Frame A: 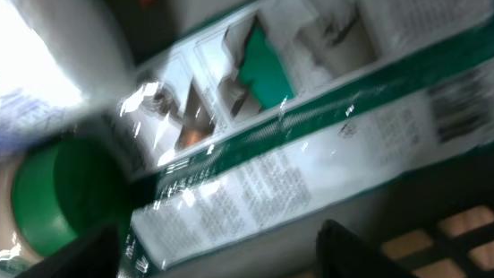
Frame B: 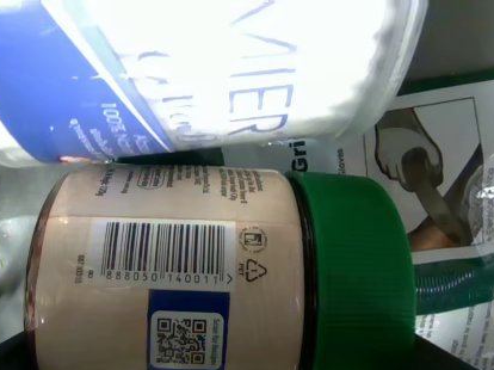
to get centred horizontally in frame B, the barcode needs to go right.
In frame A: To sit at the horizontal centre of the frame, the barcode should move left.
